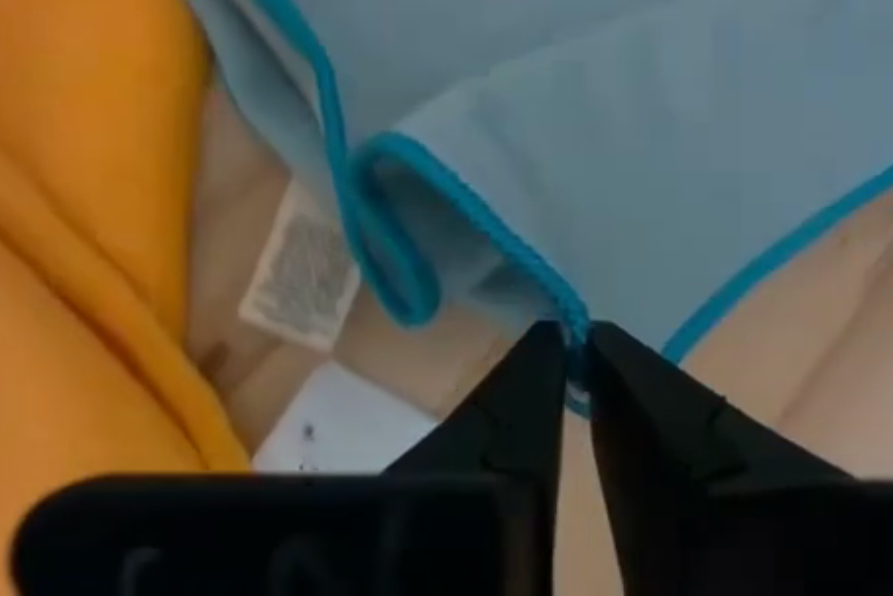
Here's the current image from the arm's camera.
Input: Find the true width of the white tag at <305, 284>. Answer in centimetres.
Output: 2.4 cm or so.
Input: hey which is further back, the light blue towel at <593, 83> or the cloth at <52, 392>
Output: The light blue towel is deeper.
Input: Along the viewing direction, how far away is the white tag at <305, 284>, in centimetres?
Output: It's about 16.1 cm away.
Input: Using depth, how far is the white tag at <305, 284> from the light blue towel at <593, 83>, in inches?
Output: Around 3.7 in.
